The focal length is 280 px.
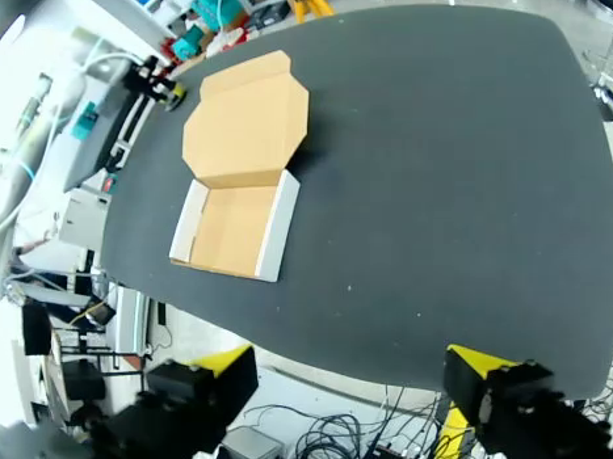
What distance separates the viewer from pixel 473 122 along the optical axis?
0.971 ft

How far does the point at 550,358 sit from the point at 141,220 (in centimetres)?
80.7

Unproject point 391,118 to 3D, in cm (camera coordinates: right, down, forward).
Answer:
(11.6, -15.9, 35.3)

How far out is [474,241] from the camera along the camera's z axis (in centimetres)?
26.0

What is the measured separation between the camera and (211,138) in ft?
1.364

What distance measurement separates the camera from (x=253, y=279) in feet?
1.249

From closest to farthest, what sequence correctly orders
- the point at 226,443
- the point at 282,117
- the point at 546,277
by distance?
1. the point at 546,277
2. the point at 282,117
3. the point at 226,443

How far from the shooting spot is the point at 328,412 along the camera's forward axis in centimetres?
88.0

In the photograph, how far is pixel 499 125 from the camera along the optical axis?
277mm

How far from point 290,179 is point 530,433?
0.362m

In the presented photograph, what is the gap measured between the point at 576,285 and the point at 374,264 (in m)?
0.247

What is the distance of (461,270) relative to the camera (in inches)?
10.20

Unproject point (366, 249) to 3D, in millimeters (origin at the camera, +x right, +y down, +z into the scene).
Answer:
(71, 24, 316)

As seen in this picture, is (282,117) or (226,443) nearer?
(282,117)

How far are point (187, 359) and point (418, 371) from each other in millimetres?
1584

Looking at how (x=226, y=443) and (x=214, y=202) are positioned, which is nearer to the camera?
(x=214, y=202)

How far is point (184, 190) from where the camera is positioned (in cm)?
52.9
